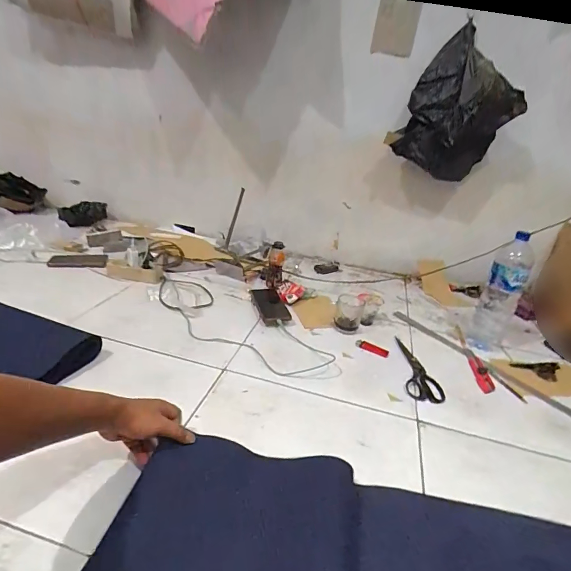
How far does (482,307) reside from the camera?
3.322 feet

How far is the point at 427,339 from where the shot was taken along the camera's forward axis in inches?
41.17

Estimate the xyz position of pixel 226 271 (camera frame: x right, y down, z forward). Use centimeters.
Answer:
(-19.2, -4.5, 126.2)

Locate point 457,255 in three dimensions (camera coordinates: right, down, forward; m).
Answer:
(0.652, -0.113, 1.452)

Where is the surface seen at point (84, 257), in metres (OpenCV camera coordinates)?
(-0.669, -0.094, 1.279)

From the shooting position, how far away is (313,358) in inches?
34.12

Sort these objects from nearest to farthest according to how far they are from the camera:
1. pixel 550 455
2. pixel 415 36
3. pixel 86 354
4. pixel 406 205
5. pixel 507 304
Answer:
pixel 550 455, pixel 86 354, pixel 507 304, pixel 415 36, pixel 406 205

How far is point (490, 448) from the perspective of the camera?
68.9 cm

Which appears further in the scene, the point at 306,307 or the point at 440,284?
the point at 440,284

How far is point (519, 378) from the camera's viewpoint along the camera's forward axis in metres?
0.92

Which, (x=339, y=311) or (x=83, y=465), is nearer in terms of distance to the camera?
(x=83, y=465)

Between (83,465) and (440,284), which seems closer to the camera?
(83,465)

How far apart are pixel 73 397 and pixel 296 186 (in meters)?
1.16

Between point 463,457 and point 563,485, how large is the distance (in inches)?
6.50

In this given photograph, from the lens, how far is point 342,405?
2.489ft

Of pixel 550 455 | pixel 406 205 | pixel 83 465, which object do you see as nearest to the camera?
pixel 83 465

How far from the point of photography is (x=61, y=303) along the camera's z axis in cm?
113.6

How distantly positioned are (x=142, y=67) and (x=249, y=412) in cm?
127.4

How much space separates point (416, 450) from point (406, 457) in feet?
0.11

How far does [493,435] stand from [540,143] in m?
0.90

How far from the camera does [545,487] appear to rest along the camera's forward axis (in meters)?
0.64

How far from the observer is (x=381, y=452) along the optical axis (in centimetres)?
64.7

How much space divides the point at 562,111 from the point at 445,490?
106.5cm
